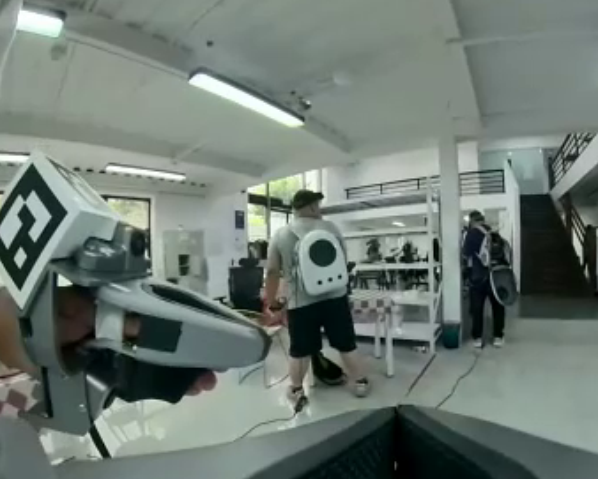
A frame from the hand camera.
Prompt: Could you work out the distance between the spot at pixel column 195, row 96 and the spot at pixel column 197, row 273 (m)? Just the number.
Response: 3.59

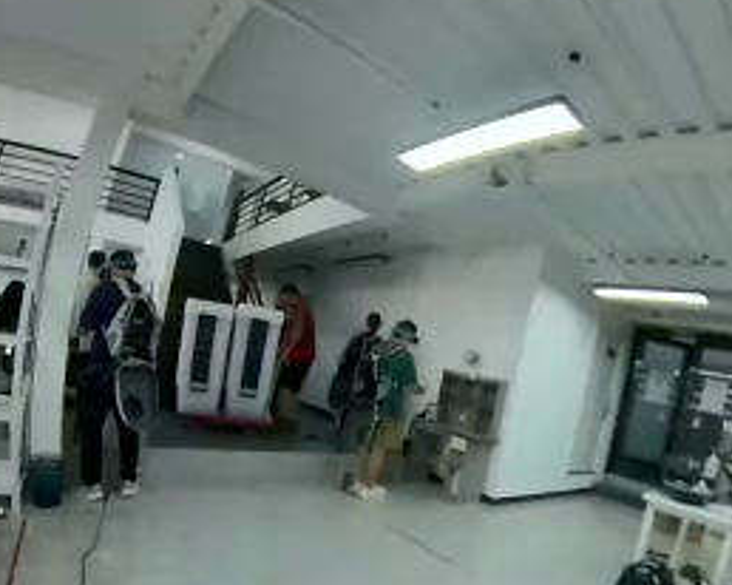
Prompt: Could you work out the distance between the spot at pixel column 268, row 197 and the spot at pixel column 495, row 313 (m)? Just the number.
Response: 4.43

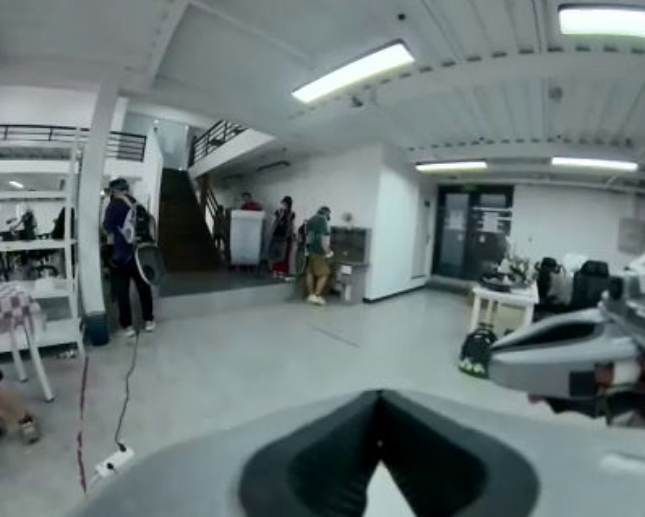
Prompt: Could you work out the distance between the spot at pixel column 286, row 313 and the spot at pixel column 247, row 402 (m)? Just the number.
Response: 1.78

